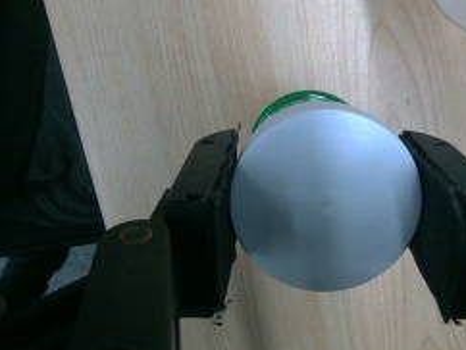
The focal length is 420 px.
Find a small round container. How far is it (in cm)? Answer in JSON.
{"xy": [326, 206], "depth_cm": 8.2}
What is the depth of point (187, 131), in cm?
18.2
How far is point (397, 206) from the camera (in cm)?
8.4
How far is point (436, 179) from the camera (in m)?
0.08
